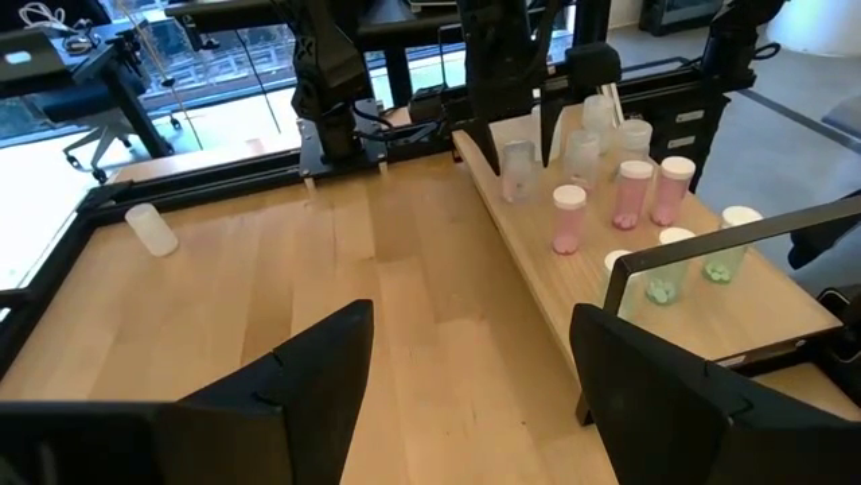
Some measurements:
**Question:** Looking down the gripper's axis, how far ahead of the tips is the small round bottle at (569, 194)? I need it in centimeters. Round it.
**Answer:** 27

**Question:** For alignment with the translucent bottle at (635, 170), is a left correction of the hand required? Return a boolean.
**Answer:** False

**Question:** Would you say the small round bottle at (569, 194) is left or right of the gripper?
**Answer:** right

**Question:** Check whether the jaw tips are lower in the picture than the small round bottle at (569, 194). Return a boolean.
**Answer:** True

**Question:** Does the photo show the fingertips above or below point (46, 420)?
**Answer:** Above

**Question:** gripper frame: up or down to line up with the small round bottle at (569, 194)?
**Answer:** down

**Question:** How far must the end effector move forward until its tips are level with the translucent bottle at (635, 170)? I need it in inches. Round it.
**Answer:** 11

